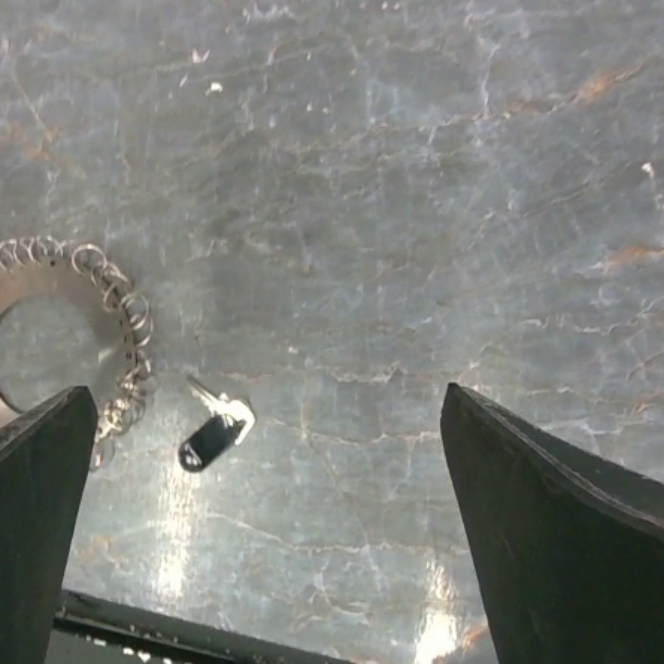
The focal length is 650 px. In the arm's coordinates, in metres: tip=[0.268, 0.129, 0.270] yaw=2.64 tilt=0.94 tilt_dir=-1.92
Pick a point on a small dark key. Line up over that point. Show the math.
Small dark key: pixel (214, 439)
Where the gripper would land: (360, 369)
Gap right in the picture: about -0.095 m
Gap up in the picture: about -0.044 m
Picture right, in the arm's axes = (cos(yaw), sin(yaw)) = (cos(2.64), sin(2.64)) = (-0.877, 0.481)
Picture up, in the arm's axes = (-sin(yaw), cos(yaw)) = (-0.481, -0.877)
Move = gap right * picture right + gap up * picture up = -0.095 * (-0.877, 0.481) + (-0.044) * (-0.481, -0.877) = (0.104, -0.007) m
Target = tip + move = (0.268, 0.129) + (0.104, -0.007) = (0.372, 0.122) m
Distance to move = sqrt(0.104^2 + (-0.007)^2) = 0.104 m
Lined up already (within 0.02 m)? 0.104 >= 0.02, so no
